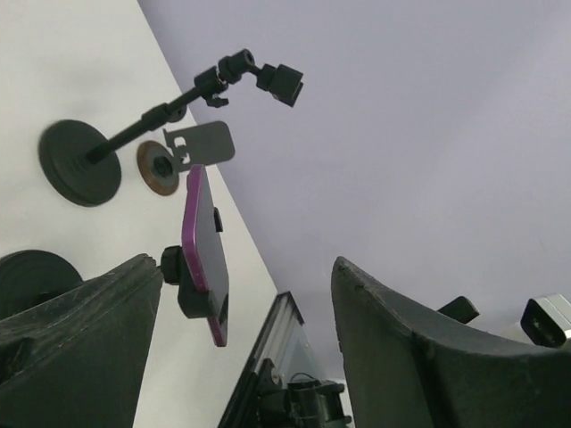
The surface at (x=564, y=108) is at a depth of 70.2 centimetres.
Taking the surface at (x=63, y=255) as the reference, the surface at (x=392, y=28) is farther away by 28.4 centimetres.
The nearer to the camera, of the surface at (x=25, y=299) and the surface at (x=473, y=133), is the surface at (x=25, y=299).
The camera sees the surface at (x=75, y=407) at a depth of 7.7 centimetres.
